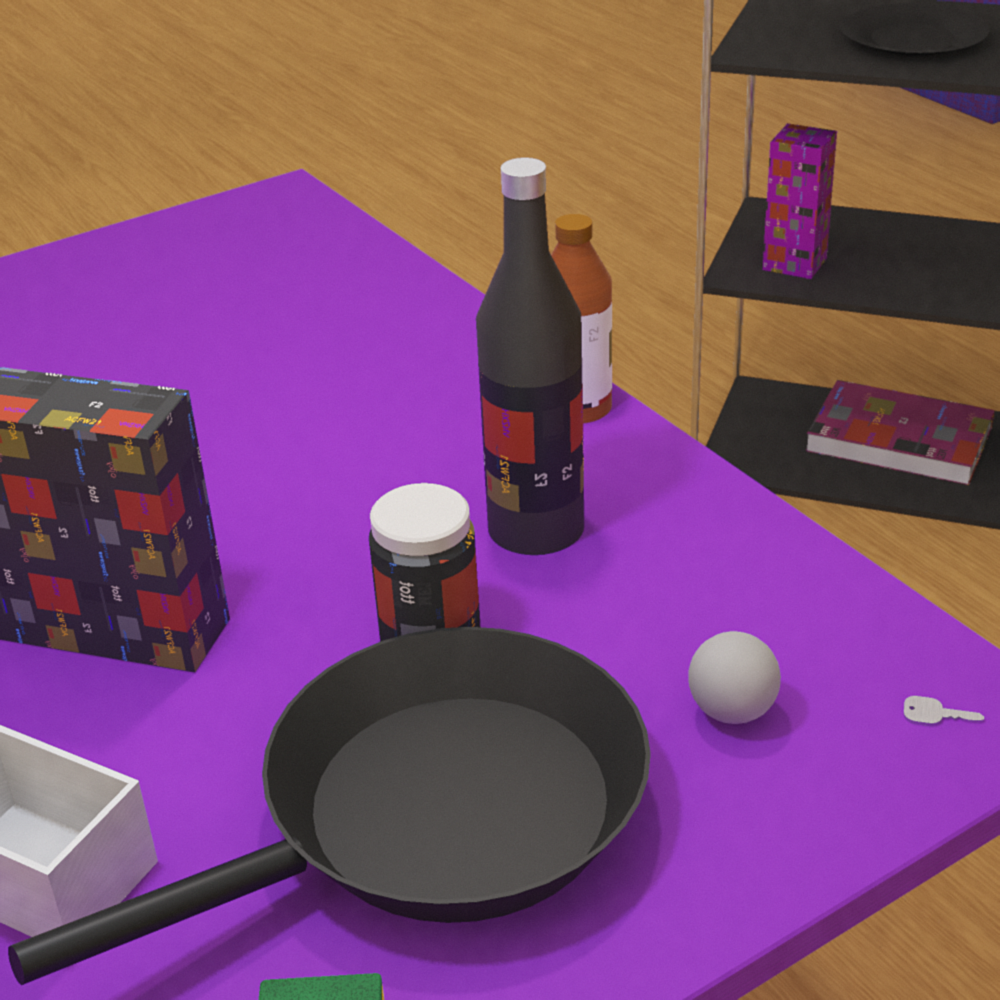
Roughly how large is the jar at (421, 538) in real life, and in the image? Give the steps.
True size ≈ 10.0 cm
Edge pixels: (415, 484), (431, 628)
Apparent size = √((431 - 415)² + (628 - 484)²) = 145 px
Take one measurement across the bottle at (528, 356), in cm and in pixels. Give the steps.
True size ≈ 7.4 cm
Edge pixels: (478, 357), (581, 355)
Apparent size = √((581 - 478)² + (357 - 355)²) = 103 px
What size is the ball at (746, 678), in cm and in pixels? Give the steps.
True size ≈ 5.9 cm
Edge pixels: (688, 678), (780, 678)
Apparent size = 780 - 688 = 92 px
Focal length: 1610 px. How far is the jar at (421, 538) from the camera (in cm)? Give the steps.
Distance from the camera = focal length · true size / apparent size = 1610 · 10.0 / 145 = 111.0 cm
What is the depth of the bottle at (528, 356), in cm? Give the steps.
Distance from the camera = focal length · true size / apparent size = 1610 · 7.4 / 103 = 115.7 cm
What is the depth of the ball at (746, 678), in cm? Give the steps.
Distance from the camera = focal length · true size / apparent size = 1610 · 5.9 / 92 = 103.2 cm
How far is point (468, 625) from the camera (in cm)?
111.9
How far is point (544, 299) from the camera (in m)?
1.117
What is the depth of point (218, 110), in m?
3.668
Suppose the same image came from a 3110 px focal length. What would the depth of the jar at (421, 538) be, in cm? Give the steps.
Distance from the camera = focal length · true size / apparent size = 3110 · 10.0 / 145 = 214.5 cm
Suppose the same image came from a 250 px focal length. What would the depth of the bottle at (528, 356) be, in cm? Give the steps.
Distance from the camera = focal length · true size / apparent size = 250 · 7.4 / 103 = 18.0 cm
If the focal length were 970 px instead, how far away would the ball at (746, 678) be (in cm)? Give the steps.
Distance from the camera = focal length · true size / apparent size = 970 · 5.9 / 92 = 62.2 cm
